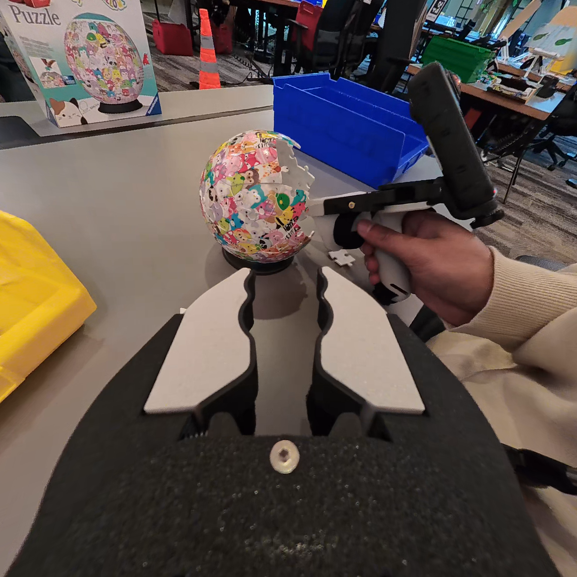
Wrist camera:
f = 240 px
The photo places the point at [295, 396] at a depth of 0.208 meters.
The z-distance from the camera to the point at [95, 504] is 0.044 meters.
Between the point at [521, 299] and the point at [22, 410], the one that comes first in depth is the point at [22, 410].
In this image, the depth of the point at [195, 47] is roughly 3.804 meters.
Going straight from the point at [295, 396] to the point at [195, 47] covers 5.493 meters.
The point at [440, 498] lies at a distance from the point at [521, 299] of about 0.226 meters.
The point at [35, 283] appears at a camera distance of 0.191 meters.
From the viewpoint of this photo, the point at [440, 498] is 0.044 meters away.
